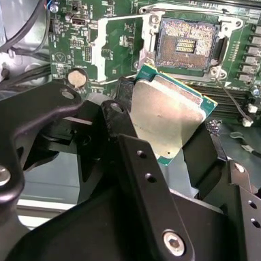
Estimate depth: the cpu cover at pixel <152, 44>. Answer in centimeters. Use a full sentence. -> The distance from the camera to the cpu cover at pixel <152, 44> is 27.4 cm.
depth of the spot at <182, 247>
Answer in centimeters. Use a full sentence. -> The z-distance from the camera to the spot at <182, 247> is 6.3 cm.
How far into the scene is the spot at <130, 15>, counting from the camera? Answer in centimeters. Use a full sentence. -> Seen from the camera, the spot at <130, 15> lies at a depth of 26.3 cm.
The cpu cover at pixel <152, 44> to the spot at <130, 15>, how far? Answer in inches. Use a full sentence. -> Measured point to point, the cpu cover at pixel <152, 44> and the spot at <130, 15> are 1.4 in apart.
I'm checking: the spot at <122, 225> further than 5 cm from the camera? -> Yes
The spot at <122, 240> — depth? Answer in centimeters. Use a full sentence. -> From the lens, the spot at <122, 240> is about 6.7 cm away.
